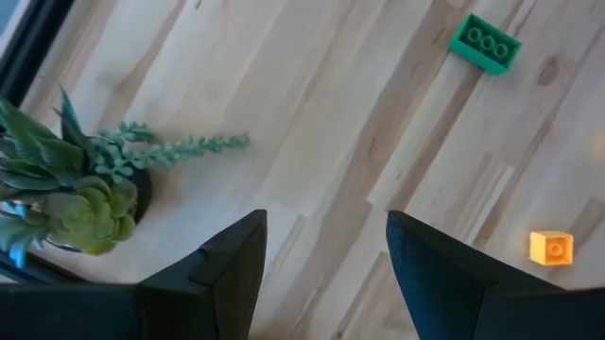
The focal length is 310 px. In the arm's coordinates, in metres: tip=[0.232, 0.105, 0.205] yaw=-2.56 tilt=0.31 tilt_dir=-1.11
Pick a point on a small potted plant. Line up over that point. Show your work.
Small potted plant: at (71, 190)
Spot straight below the gripper: (306, 183)
Offset right in the picture ≈ -0.194 m
Offset up in the picture ≈ 0.000 m
Picture right, in the arm's axes = (cos(yaw), sin(yaw)) = (cos(-2.56), sin(-2.56)) = (-0.836, -0.549)
Picture up, in the arm's axes = (-sin(yaw), cos(yaw)) = (0.549, -0.836)
Move = offset right · picture right + offset up · picture up = -0.194 · (-0.836, -0.549) + 0.000 · (0.549, -0.836) = (0.162, 0.107) m
Goal = tip + move = (0.232, 0.105) + (0.162, 0.107) = (0.394, 0.212) m
Distance to move = √(0.162² + 0.107²) = 0.194 m
Already lined up (within 0.02 m)? 0.194 ≥ 0.02, so no
